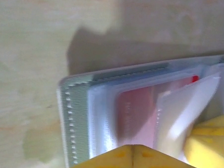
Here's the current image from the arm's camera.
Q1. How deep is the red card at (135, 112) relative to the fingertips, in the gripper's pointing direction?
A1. 0.008 metres

